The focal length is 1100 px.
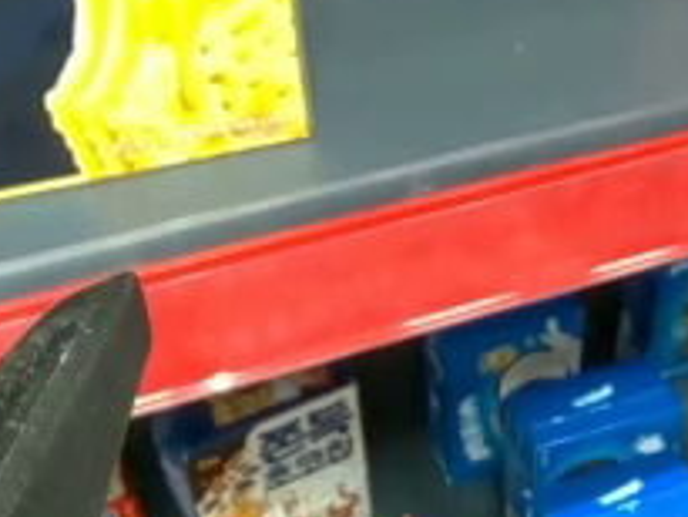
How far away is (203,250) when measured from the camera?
0.869 ft

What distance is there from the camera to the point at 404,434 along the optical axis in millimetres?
749

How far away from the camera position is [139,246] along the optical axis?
0.826ft

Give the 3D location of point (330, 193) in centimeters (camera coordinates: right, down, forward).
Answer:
(-0.2, -1.6, 28.0)

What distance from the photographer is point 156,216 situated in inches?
10.05

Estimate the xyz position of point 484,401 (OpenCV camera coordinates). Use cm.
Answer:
(9.1, 9.1, 68.4)

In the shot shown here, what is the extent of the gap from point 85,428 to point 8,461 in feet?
0.038

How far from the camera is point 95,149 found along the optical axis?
0.254m

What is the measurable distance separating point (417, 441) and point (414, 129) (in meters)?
0.464

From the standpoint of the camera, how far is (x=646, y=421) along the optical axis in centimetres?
61.8

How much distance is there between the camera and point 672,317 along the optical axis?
75.2cm

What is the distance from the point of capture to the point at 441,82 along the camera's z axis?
13.03 inches

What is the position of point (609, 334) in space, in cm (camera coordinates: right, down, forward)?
(19.3, 5.4, 77.4)

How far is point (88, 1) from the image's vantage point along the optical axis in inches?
9.26
